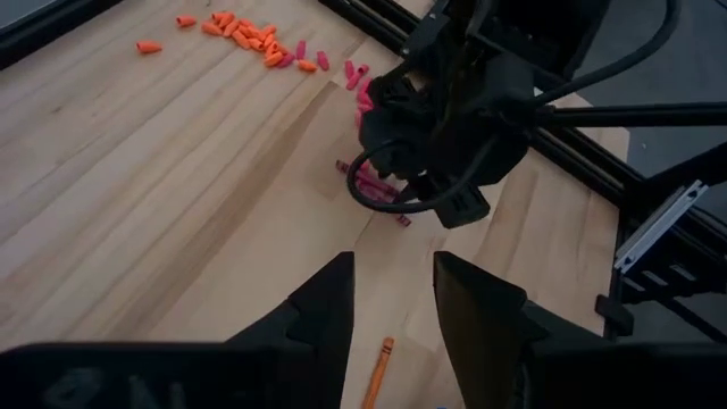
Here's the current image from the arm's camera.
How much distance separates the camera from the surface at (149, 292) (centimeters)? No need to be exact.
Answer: 32cm from the camera.
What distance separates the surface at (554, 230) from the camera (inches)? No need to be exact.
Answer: I'd say 20in.
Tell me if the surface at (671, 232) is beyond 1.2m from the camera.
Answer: No
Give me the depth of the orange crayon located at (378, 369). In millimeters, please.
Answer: About 354mm.
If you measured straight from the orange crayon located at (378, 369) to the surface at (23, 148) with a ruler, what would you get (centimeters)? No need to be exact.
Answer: ~39cm
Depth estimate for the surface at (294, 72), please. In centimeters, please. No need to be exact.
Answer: Approximately 47cm.
